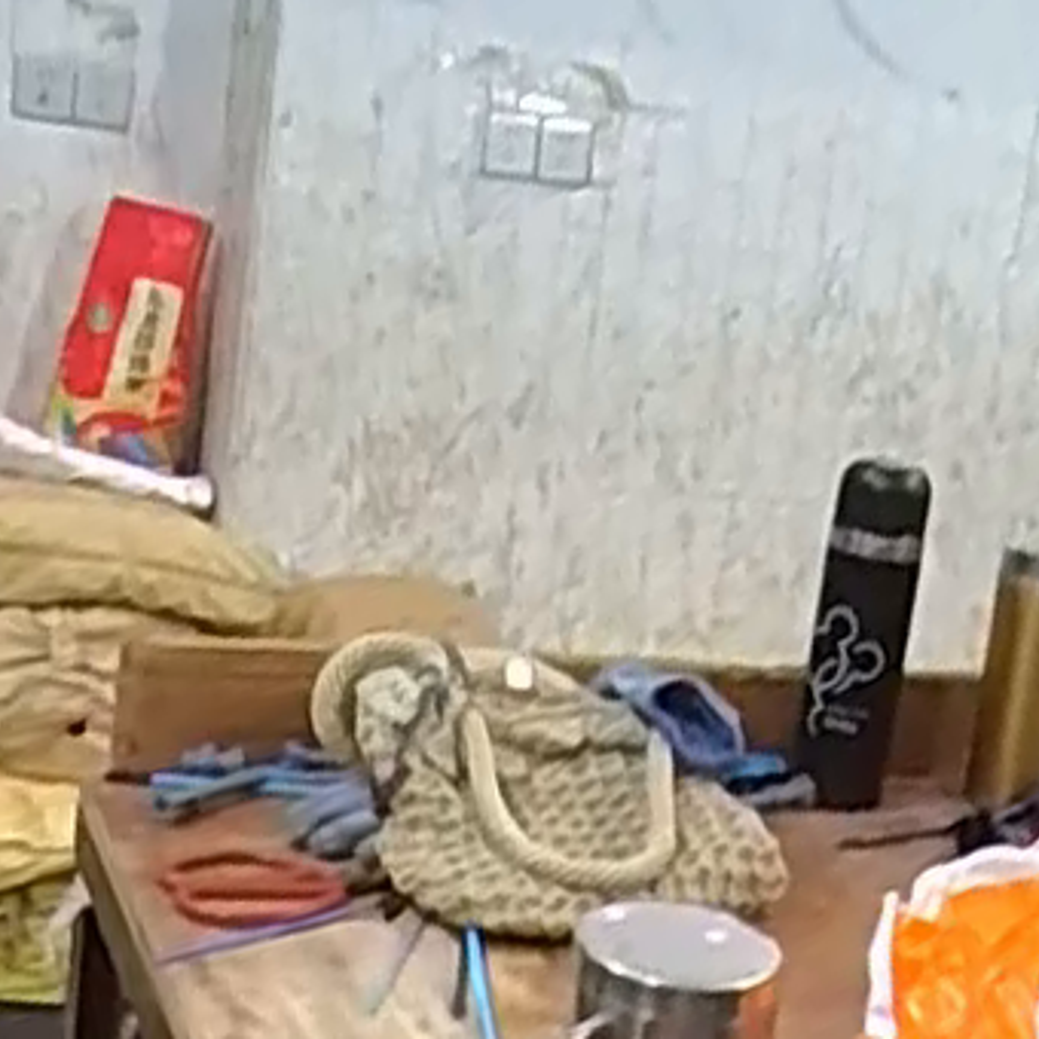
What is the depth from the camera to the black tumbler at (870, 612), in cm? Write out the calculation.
Edge pixels: (888, 462), (833, 809)
Real span across the line of sight ≈ 24.0 cm
Apparent span = √((888 − 833)² + (809 − 462)²) = 351 px
Focal length ≈ 1890 px
Depth = focal length × real span / apparent span = 1890 × 24.0 / 351 = 129.2 cm
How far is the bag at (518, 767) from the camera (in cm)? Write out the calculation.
Edge pixels: (317, 743), (761, 815)
Real span across the line of sight ≈ 25.6 cm
Apparent span = √((761 − 317)² + (815 − 743)²) = 450 px
Depth = focal length × real span / apparent span = 1890 × 25.6 / 450 = 107.5 cm
